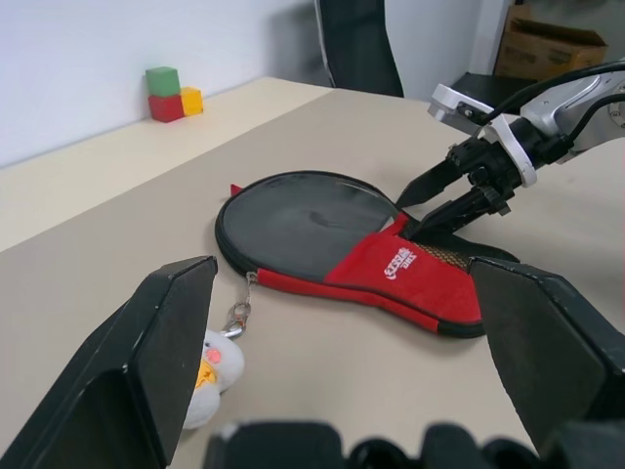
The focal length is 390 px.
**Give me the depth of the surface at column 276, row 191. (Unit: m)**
0.445 m

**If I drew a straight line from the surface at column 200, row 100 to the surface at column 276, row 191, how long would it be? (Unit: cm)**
44.0 cm

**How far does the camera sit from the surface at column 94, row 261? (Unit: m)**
0.373 m

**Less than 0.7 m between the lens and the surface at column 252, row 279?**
Yes

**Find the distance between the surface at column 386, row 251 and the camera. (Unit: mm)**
338 mm

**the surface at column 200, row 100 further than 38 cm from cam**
Yes

